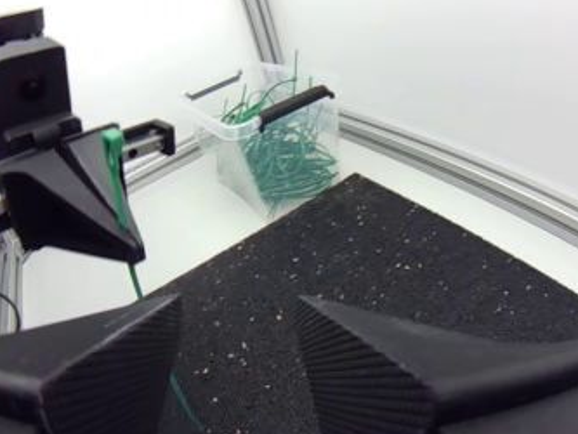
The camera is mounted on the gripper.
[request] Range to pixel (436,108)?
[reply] ~58 cm.
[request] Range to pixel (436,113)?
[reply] ~58 cm.
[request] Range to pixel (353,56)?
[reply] ~68 cm.
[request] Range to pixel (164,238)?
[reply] ~63 cm.
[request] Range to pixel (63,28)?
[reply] ~61 cm.
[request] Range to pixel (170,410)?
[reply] ~36 cm.
